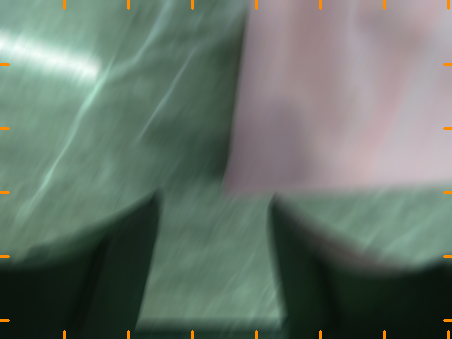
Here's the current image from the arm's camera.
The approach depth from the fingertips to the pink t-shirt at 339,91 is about 4.9 centimeters.
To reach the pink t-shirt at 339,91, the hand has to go right.
